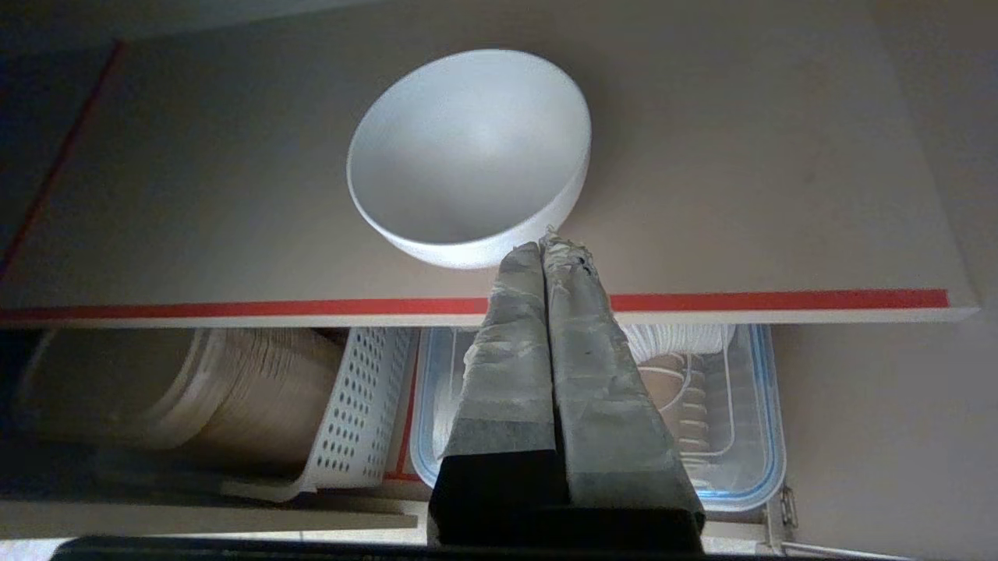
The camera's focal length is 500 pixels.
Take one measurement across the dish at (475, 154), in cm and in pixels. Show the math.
Real size ≈ 12.4 cm
Opposite edges: (366, 222), (580, 91)
Size in pixels = √((580 - 366)² + (222 - 91)²) = 251 px
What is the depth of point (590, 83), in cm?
31.9
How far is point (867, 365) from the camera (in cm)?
30.0
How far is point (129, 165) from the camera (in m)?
0.375
